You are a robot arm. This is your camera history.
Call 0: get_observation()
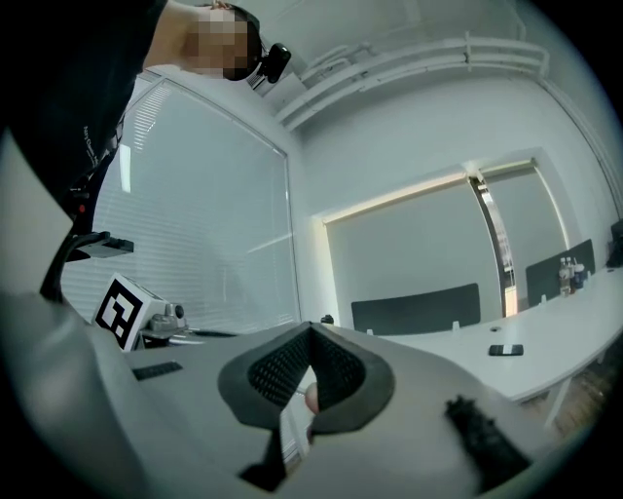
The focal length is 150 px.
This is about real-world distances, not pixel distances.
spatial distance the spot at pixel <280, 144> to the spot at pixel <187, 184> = 38 in
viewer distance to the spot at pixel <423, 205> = 36 in
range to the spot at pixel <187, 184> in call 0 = 22 in
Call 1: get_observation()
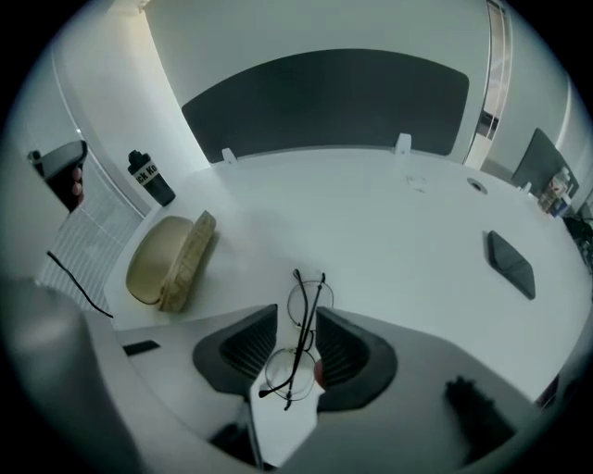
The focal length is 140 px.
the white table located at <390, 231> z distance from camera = 7 in
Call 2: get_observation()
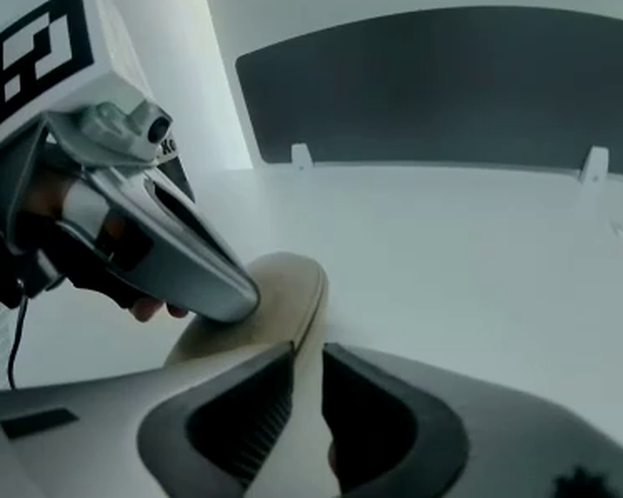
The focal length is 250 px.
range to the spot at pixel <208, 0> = 18 in
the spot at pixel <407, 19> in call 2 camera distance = 10 in
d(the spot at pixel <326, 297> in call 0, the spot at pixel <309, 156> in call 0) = 57 in
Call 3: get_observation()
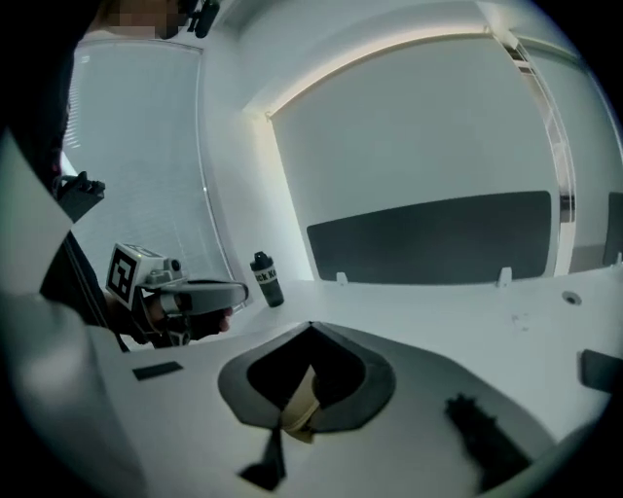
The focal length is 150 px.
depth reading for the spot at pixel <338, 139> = 21 in
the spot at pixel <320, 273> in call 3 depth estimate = 24 in
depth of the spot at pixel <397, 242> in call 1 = 6 in
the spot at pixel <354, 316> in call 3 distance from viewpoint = 15 in
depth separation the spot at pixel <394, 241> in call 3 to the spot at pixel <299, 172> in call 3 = 12 in
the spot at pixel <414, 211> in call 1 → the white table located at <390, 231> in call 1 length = 3 in
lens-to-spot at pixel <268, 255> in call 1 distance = 7 in
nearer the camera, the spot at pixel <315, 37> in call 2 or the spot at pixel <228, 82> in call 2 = the spot at pixel <315, 37> in call 2
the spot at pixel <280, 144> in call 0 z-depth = 47 in
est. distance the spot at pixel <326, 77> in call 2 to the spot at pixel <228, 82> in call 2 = 17 in
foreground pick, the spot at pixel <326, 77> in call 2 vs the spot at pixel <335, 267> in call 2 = the spot at pixel <335, 267> in call 2
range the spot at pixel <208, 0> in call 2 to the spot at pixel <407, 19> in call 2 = 23 in
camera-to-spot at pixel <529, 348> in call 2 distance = 6 in
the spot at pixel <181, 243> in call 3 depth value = 17 in
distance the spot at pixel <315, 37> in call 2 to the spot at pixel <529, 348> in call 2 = 19 in
